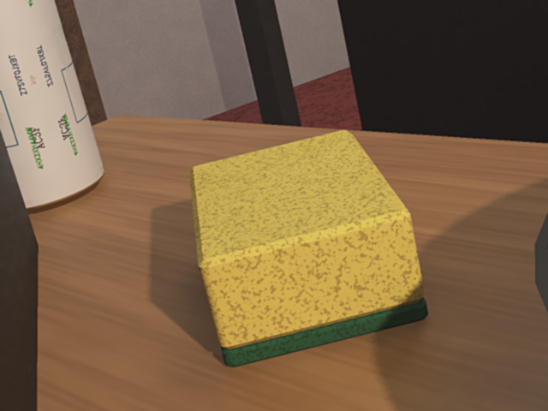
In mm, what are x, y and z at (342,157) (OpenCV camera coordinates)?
(25, -17, 355)

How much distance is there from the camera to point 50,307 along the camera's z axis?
0.381 metres

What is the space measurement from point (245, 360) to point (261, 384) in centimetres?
1.4

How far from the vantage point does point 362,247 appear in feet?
0.969

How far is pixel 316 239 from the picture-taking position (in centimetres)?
29.3

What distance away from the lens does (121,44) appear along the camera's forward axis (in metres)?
3.937

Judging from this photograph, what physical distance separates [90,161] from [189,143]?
72 millimetres

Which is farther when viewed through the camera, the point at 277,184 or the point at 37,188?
the point at 37,188

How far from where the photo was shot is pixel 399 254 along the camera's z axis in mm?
298

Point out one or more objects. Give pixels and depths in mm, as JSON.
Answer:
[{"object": "sponge", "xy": [302, 248], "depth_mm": 293}]

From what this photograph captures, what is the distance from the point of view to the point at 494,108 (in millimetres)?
751

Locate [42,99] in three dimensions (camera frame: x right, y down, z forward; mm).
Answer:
(-115, -52, 483)

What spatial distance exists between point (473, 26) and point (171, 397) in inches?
20.22

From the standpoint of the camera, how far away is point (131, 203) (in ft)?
1.579

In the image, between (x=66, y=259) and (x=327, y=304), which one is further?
(x=66, y=259)

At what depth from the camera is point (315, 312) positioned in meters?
0.301

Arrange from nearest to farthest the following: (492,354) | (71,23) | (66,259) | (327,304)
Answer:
(492,354), (327,304), (66,259), (71,23)
